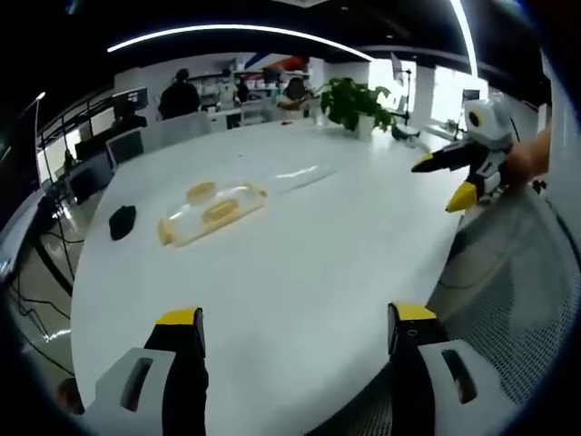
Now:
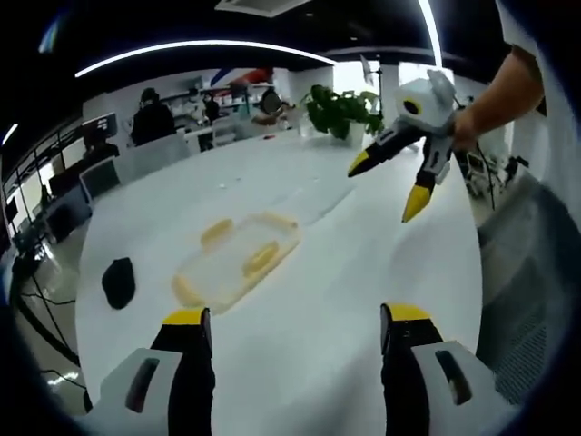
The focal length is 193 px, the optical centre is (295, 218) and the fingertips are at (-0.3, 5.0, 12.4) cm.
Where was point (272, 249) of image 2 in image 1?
[231, 205]
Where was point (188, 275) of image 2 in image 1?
[170, 219]
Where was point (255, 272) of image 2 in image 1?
[214, 221]
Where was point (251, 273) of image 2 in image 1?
[211, 221]
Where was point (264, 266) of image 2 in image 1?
[223, 217]
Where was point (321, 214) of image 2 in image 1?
[292, 188]
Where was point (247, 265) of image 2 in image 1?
[206, 213]
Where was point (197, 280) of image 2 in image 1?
[176, 223]
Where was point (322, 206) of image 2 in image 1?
[299, 181]
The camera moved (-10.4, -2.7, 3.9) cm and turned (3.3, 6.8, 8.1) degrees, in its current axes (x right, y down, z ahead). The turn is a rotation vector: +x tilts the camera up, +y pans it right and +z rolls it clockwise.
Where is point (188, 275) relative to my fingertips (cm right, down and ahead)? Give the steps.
In image 1: (170, 219)
Lens distortion: too large to triangulate
Depth ≈ 23.2 cm
Right of the camera ≈ -15.0 cm
Down from the camera ≈ 8.0 cm
Offset = (right, down, depth) - fingertips = (-15.0, 8.0, 23.2) - (-0.3, 5.0, 12.4) = (-14.7, 3.0, 10.8) cm
Would the fingertips close on that exact spot? no
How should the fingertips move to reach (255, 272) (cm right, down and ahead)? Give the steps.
In image 1: (214, 221)
Lens distortion: too large to triangulate
Depth ≈ 21.7 cm
Right of the camera ≈ -4.7 cm
Down from the camera ≈ 6.4 cm
Offset = (right, down, depth) - fingertips = (-4.7, 6.4, 21.7) - (-0.3, 5.0, 12.4) = (-4.4, 1.4, 9.3) cm
Would the fingertips close on that exact spot? no
